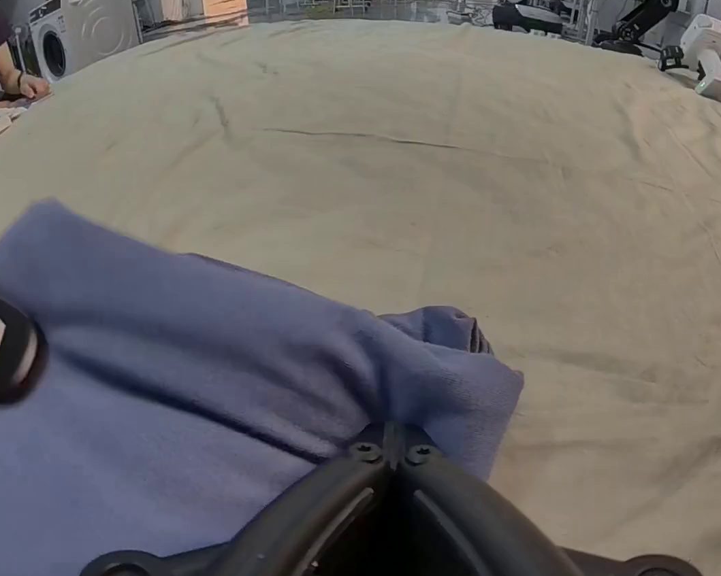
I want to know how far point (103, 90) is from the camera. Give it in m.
0.524
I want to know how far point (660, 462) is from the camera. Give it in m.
0.109
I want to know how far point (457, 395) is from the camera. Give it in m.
0.107
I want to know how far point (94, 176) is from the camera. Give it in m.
0.284
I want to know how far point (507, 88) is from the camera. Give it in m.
0.391
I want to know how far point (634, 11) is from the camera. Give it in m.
1.612
